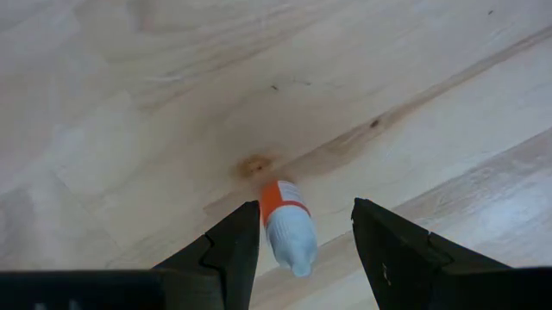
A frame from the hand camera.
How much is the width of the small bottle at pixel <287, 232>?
18 mm.

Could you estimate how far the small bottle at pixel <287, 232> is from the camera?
93 mm.

